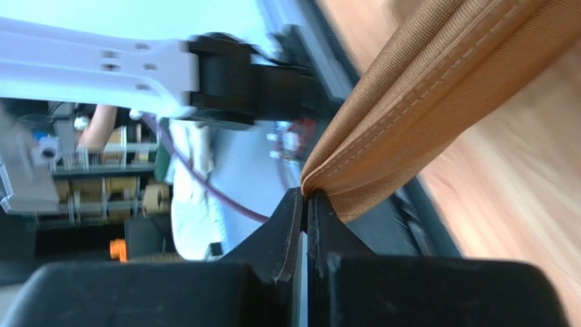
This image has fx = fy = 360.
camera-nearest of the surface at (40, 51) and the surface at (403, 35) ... The surface at (403, 35)
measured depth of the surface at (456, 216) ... 24 cm
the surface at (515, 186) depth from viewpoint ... 20 cm
